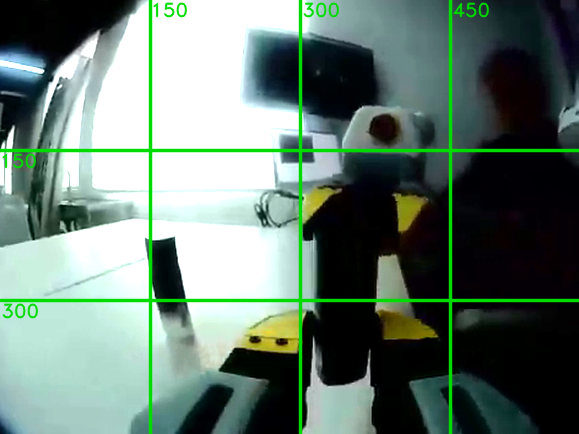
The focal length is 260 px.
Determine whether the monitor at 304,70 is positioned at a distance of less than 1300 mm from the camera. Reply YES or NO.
YES.
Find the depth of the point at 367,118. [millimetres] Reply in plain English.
The point at 367,118 sits about 206 mm away.
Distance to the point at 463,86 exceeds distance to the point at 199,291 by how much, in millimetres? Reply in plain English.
506 mm behind.
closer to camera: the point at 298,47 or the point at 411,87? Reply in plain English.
The point at 298,47 is the nearer one.
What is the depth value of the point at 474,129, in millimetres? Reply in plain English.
929 mm, roughly.
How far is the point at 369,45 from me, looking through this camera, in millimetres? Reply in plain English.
1025 mm.
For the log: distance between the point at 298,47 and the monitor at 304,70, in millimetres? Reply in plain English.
I get 105 mm.
